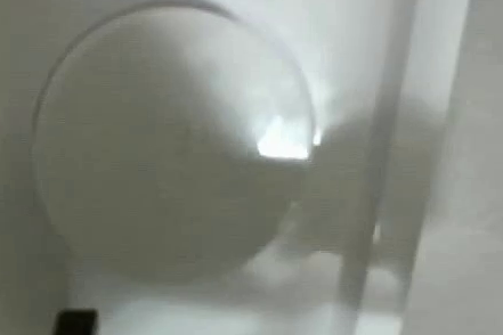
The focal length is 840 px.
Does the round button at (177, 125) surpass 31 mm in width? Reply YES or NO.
YES.
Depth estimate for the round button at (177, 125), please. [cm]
Approximately 18 cm.
